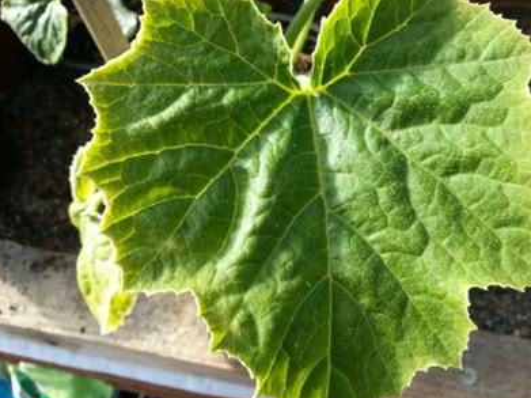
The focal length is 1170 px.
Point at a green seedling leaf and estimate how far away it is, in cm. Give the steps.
Location: (97, 257)
Endpoints: (76, 155), (113, 329)
Size in pixels = √((113 − 76)² + (329 − 155)²) = 178 px
Real size ≈ 8.3 cm
Distance from the camera = focal length × real size ÷ size in pixels = 1170 × 8.3 ÷ 178 = 54.6 cm
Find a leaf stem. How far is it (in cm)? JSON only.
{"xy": [313, 0], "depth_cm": 54.5}
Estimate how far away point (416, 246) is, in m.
0.45
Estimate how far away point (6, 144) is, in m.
0.66
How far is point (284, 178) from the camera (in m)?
0.46
